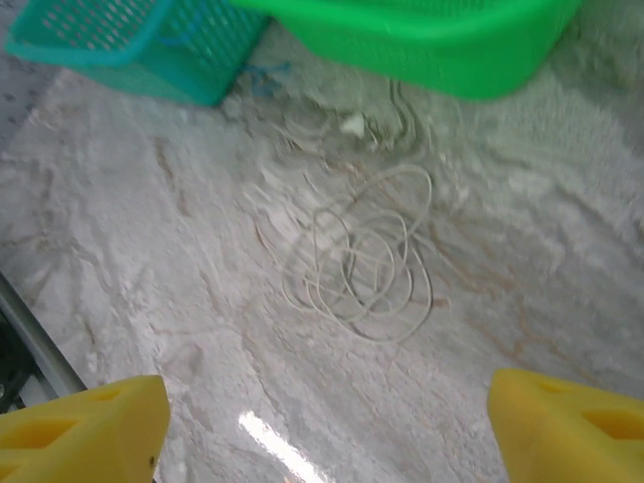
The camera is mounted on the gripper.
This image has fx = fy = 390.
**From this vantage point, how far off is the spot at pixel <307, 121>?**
The distance from the camera to the spot at pixel <307, 121> is 32.5 cm.

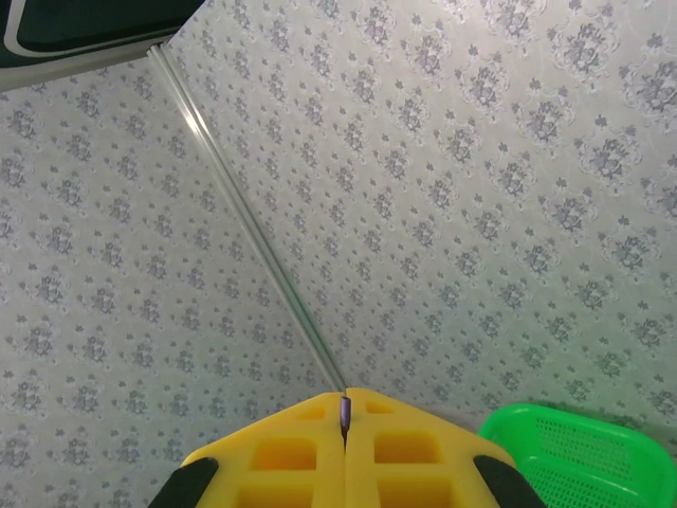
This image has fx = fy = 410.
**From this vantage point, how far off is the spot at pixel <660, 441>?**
The distance from the camera to the spot at pixel <660, 441> is 64.3 cm.

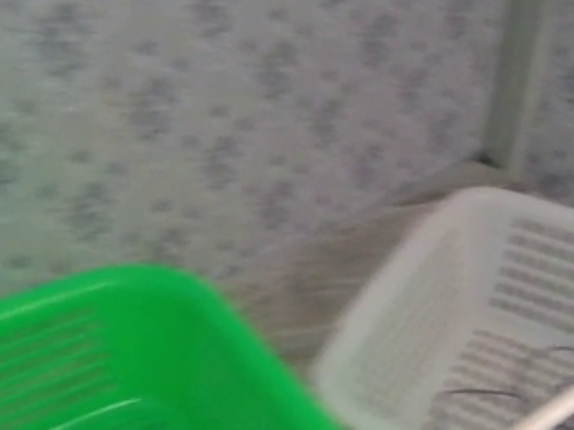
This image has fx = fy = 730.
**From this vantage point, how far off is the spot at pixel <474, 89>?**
The distance from the camera to the spot at pixel <474, 89> is 79.0 cm.

